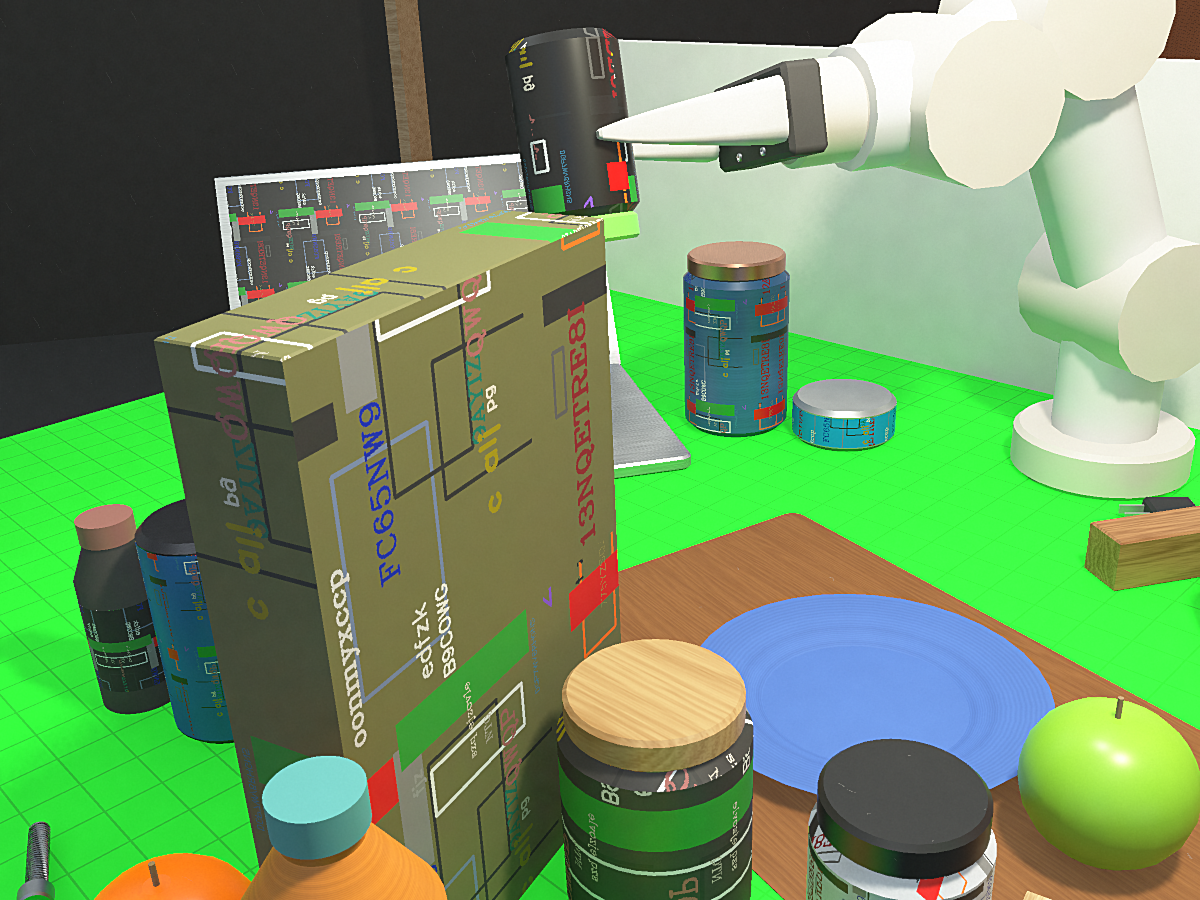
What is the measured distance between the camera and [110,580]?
636mm

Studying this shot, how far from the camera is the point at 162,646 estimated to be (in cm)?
62.0

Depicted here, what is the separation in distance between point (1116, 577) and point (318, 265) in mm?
739

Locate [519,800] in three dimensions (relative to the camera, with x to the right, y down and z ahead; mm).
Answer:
(-35, 151, 509)

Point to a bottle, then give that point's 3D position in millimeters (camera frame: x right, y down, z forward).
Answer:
[117, 612], at (-262, 88, 641)

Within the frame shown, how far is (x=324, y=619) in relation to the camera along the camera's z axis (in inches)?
14.74

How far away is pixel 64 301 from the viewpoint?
3.729 metres

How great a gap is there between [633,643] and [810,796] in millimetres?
140

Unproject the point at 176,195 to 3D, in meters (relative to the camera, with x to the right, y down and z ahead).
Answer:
(-1.316, -0.791, 3.666)

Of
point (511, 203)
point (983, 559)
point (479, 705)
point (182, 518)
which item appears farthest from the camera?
point (511, 203)

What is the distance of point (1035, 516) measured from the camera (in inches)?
33.15

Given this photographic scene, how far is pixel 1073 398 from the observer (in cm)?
87.2

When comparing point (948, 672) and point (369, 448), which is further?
point (948, 672)

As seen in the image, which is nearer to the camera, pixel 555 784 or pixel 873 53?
pixel 555 784

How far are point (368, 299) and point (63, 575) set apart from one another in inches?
21.21

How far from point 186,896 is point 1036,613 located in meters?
0.512

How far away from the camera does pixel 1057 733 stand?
0.517m

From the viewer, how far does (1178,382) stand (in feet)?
3.191
